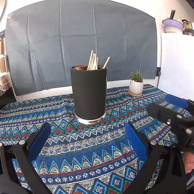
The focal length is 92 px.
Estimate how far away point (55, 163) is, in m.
0.160
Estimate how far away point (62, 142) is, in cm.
21.4
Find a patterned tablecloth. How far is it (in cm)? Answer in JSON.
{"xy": [72, 152], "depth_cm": 19.0}
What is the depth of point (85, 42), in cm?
46.3
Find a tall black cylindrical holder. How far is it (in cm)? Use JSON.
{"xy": [89, 92], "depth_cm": 24.3}
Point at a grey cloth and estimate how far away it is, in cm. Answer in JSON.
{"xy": [80, 45], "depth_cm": 46.5}
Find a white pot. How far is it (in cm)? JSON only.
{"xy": [136, 86], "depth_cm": 41.0}
